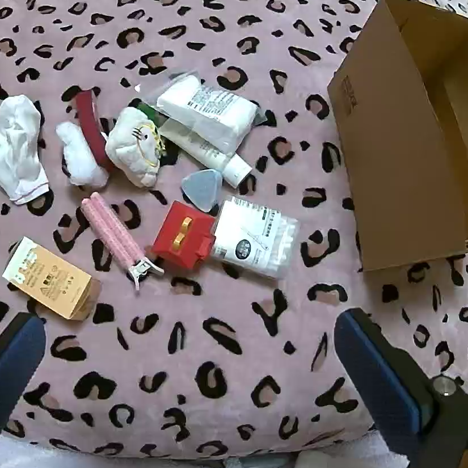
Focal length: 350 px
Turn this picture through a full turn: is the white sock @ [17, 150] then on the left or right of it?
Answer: Left.
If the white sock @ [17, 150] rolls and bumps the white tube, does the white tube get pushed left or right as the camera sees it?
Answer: Right.
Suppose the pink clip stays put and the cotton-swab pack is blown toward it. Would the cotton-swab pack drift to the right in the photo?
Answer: No.
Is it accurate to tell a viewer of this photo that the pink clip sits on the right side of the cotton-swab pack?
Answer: No.
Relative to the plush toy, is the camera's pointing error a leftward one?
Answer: No.
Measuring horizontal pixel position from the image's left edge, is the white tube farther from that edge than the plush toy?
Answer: Yes.
